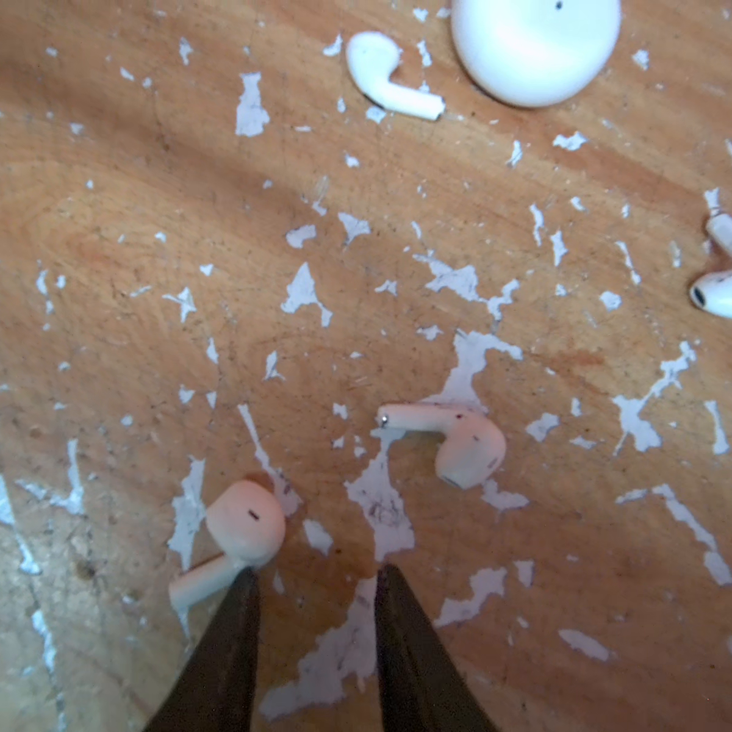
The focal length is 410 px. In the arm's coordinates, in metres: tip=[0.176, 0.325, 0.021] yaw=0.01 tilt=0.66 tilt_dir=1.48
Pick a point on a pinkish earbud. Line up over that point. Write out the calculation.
Pinkish earbud: at (240, 532)
Where the gripper would land: (313, 577)
Error right in the image ≈ -0.017 m
Error up in the image ≈ 0.011 m
Image right, in the arm's axes = (cos(yaw), sin(yaw)) = (cos(0.01), sin(0.01)) = (1.000, 0.010)
Image up, in the arm's axes = (-sin(yaw), cos(yaw)) = (-0.010, 1.000)
Move = error right × image right + error up × image up = -0.017 × (1.000, 0.010) + 0.011 × (-0.010, 1.000) = (-0.017, 0.011) m
Target = tip + move = (0.176, 0.325) + (-0.017, 0.011) = (0.159, 0.336) m
Length of the move = √((-0.017)² + 0.011²) = 0.02025 m
Already lined up (within 0.02 m)? 0.02025 ≥ 0.02, so no
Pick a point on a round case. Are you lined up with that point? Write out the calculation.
Round case: at (534, 44)
Where the gripper would land: (313, 577)
Error right in the image ≈ 0.061 m
Error up in the image ≈ 0.132 m
Image right, in the arm's axes = (cos(yaw), sin(yaw)) = (cos(0.01), sin(0.01)) = (1.000, 0.010)
Image up, in the arm's axes = (-sin(yaw), cos(yaw)) = (-0.010, 1.000)
Move = error right × image right + error up × image up = 0.061 × (1.000, 0.010) + 0.132 × (-0.010, 1.000) = (0.060, 0.133) m
Target = tip + move = (0.176, 0.325) + (0.060, 0.133) = (0.236, 0.458) m
Length of the move = √(0.060² + 0.133²) = 0.146 m
Lined up (within 0.02 m)? 0.146 ≥ 0.02, so no
